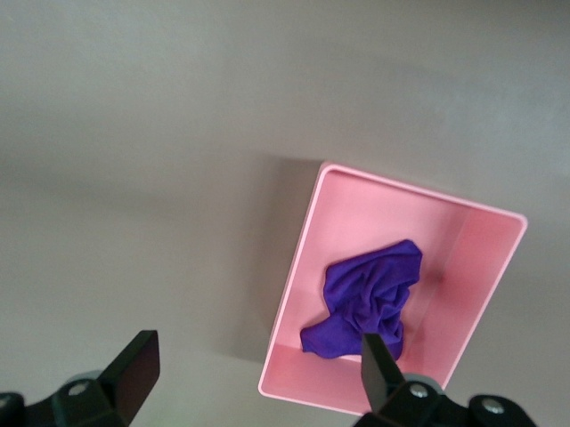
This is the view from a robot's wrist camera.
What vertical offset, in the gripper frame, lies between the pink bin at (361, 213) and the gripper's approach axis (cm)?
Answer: Up by 2.5 centimetres.
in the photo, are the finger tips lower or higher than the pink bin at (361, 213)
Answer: Lower.
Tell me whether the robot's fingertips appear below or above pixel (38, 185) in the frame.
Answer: Below.
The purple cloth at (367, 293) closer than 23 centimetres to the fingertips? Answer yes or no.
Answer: No.
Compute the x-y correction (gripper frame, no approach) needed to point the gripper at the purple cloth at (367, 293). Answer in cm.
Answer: Right by 12.7 centimetres, down by 8.7 centimetres.
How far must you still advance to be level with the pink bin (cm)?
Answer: 32.6 centimetres.
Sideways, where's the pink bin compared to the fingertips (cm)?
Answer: Right by 11.8 centimetres.
